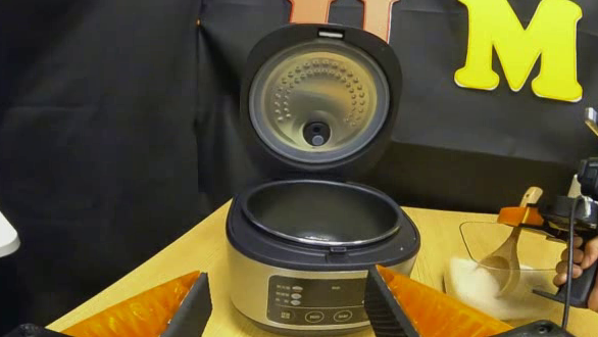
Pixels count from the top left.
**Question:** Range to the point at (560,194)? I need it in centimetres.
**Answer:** 59.9

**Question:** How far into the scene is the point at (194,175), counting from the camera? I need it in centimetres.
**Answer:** 97.9

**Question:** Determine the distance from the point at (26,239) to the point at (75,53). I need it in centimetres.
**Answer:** 59.4

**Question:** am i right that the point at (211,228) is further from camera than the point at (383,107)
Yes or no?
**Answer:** Yes.

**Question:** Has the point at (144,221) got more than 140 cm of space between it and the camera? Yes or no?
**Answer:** No.

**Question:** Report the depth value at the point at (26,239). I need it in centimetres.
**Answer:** 64.1

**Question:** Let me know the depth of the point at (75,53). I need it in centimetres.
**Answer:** 63.4

